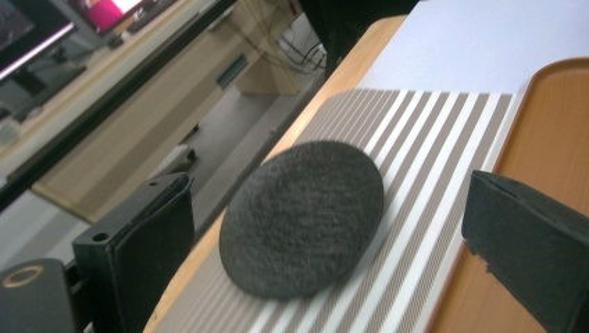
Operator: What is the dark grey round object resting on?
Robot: It is resting on a striped mat.
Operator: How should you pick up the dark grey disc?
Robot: Grip it gently by opposite edges and lift it slowly so it doesn't slip.
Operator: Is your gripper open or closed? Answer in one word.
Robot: Open
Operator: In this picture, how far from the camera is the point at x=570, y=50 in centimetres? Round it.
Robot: 34
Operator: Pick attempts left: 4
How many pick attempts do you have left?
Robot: 4 pick attempts
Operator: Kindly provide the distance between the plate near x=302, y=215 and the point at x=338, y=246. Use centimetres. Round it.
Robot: 7
